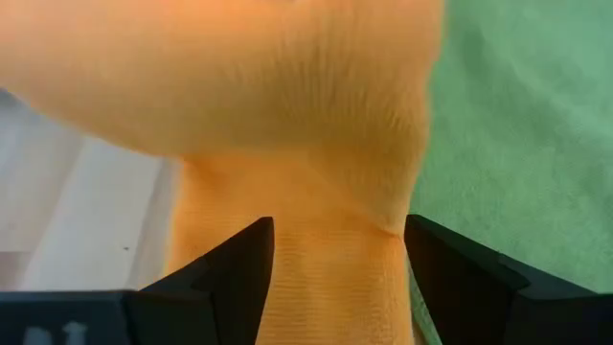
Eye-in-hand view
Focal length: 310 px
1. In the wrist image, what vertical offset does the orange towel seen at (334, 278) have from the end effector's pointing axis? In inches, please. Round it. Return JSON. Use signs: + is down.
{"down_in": 1}
